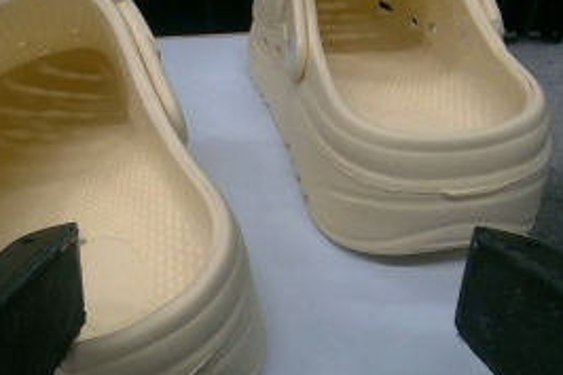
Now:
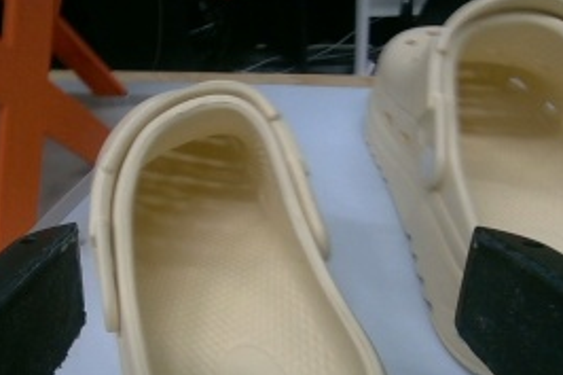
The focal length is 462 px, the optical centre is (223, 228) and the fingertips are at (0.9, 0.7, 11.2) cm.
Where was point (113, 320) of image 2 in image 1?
out of view
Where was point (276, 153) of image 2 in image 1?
[123, 34]
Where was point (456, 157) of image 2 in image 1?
[315, 41]
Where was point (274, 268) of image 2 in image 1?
[136, 166]
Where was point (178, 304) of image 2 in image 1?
[33, 214]
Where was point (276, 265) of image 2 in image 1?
[138, 163]
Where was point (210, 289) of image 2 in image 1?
[69, 196]
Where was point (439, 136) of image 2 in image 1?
[297, 21]
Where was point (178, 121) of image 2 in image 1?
[9, 2]
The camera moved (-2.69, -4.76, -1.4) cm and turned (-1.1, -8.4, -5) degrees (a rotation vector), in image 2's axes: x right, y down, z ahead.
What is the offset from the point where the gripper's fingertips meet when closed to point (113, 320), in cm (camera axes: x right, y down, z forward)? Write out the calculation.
Match in image 1: out of view, so can't triangulate
Depth by eye ≈ 16.5 cm
Right of the camera = (x − centre x) × depth ÷ focal length = (113 − 223) × 16.5 ÷ 462 = -3.9 cm
Down from the camera = (y − centre y) × depth ÷ focal length = (320 − 228) × 16.5 ÷ 462 = 3.3 cm
From the fingertips = (right, down, depth) − fingertips = (-3.9, 3.3, 16.5) − (0.9, 0.7, 11.2) = (-4.8, 2.6, 5.3) cm
If I closed now, would that point be between the fingertips? no
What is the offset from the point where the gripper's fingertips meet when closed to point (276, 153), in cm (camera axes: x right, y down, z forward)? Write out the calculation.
Match in image 1: (123, 34)
Lens distortion: small
Corrected for the turn = (123, 34) rotated by (1.1, 8.4, 5) degrees = (209, 22)
Parallax in y = 22 − 153 = -131 px
Pixels from centre = 22 − 228 = -206 px
Depth = (focal length × move down − pixels from centre × move ahead) ÷ parallax = (462 × (-4.76) − (-206) × (-1.4)) ÷ (-131) = (-2199.12 − 288.4) ÷ (-131) = -2487.52 ÷ (-131) = 19.0 cm
Right of the camera = (x − centre x) × depth ÷ focal length = (276 − 223) × 19.0 ÷ 462 = 2.2 cm
Down from the camera = (y − centre y) × depth ÷ focal length = (153 − 228) × 19.0 ÷ 462 = -3.1 cm
From the fingertips = (right, down, depth) − fingertips = (2.2, -3.1, 19.0) − (0.9, 0.7, 11.2) = (1.3, -3.8, 7.8) cm
If I closed now, would that point be between the fingertips? no
